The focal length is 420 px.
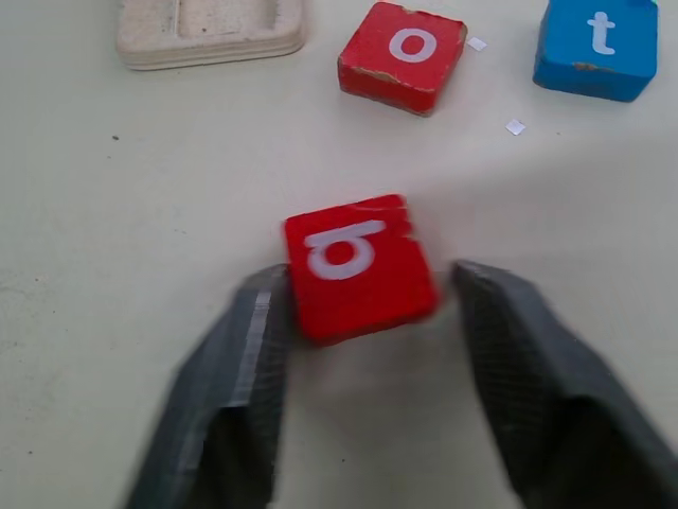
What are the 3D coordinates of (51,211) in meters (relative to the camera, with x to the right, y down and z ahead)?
(-0.082, -0.012, 0.119)

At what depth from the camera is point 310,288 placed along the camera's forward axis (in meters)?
0.10

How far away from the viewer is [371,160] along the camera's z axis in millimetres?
118

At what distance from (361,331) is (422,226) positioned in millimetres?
35

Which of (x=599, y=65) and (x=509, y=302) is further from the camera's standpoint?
(x=599, y=65)

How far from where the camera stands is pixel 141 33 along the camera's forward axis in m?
0.13

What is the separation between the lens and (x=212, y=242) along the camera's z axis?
113mm

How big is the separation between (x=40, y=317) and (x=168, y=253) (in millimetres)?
37

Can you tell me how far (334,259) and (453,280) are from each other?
0.099 ft

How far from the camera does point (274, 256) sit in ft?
0.36

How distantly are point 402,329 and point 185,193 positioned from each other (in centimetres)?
7.1

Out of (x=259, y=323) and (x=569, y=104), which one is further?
(x=569, y=104)

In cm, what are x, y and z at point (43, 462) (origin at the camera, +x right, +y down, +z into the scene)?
(-6.7, 4.9, 9.5)

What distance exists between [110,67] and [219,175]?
59 mm

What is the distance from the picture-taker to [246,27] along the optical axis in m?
0.13

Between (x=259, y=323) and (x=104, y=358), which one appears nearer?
(x=259, y=323)

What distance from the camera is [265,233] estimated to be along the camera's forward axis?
11.3 cm

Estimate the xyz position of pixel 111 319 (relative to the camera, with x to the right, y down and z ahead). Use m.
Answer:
(-0.057, 0.017, 0.107)

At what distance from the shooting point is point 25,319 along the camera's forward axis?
0.353 feet

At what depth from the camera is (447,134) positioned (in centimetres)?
12.0

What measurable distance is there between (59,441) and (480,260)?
11.1cm
